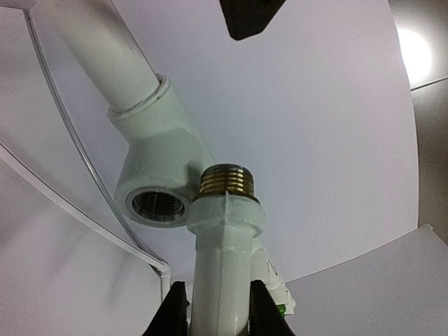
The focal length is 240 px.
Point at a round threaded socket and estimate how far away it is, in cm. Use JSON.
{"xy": [221, 178], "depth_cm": 8.4}
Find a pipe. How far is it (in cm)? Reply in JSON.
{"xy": [92, 28], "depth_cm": 7.2}
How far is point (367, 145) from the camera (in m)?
0.572
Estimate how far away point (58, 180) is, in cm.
46.1
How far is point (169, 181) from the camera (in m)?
0.090
